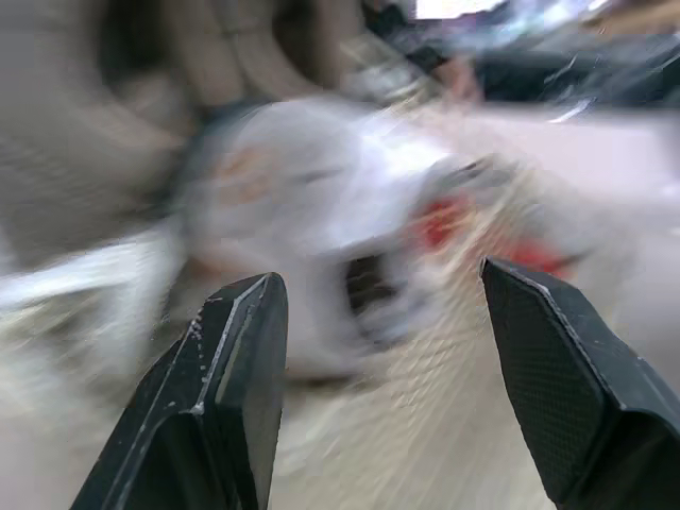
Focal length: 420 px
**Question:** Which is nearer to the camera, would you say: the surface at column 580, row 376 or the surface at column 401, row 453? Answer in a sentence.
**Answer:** Of the surface at column 401, row 453 and the surface at column 580, row 376, the one nearer the lens is the surface at column 580, row 376.

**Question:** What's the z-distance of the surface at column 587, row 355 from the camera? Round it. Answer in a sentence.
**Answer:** The distance between the lens and the surface at column 587, row 355 is 6 centimeters.

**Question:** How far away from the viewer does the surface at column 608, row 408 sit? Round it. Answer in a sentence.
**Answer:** The surface at column 608, row 408 sits 6 centimeters from the camera.

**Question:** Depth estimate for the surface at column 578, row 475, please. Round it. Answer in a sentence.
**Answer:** The camera sees the surface at column 578, row 475 at a depth of 6 centimeters.

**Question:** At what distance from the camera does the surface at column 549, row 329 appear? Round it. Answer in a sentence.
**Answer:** The surface at column 549, row 329 is at a depth of 7 centimeters.

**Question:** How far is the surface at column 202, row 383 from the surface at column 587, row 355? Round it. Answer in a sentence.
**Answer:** Taking depth into account, the surface at column 202, row 383 and the surface at column 587, row 355 are 6 centimeters apart.

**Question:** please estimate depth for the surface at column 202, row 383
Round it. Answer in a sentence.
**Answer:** The surface at column 202, row 383 lies at roughly 6 centimeters from the camera.

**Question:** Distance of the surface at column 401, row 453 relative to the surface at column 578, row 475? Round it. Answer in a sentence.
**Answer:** As the crow flies, the surface at column 578, row 475 to the surface at column 401, row 453 is 18 centimeters.

